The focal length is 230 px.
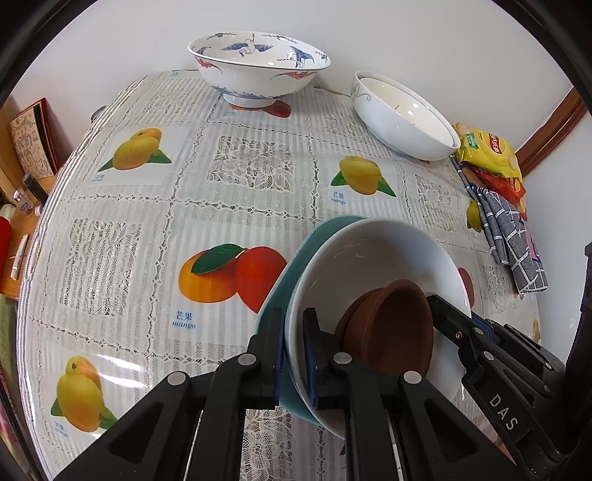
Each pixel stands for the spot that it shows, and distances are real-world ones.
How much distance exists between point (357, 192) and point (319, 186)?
4.2 centimetres

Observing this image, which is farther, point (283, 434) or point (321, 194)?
point (321, 194)

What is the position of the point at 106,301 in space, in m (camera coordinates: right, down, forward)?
(-0.140, 0.033, 0.126)

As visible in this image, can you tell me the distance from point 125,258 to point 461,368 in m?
0.25

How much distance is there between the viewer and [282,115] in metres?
0.25

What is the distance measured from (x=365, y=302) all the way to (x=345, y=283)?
0.101 ft

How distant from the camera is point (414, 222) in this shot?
9.22 inches

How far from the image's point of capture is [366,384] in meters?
0.06

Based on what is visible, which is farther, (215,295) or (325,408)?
(215,295)

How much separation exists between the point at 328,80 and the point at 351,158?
21.6 cm

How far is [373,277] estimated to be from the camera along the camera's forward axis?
0.14 m

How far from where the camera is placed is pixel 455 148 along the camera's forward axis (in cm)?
22.7

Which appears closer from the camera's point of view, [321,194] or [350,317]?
[350,317]

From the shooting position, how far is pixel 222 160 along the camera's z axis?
198 mm

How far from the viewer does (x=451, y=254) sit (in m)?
0.24

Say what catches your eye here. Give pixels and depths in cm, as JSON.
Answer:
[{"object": "white plate", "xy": [370, 255], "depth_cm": 13.2}, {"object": "table", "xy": [148, 222], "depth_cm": 15.8}, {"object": "teal plate", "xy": [292, 259], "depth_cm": 13.7}, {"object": "blue-patterned bowl", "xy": [255, 67], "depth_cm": 15.9}]

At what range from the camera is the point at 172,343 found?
5.20 inches

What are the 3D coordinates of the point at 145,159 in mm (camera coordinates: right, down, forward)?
(-147, -98, 177)
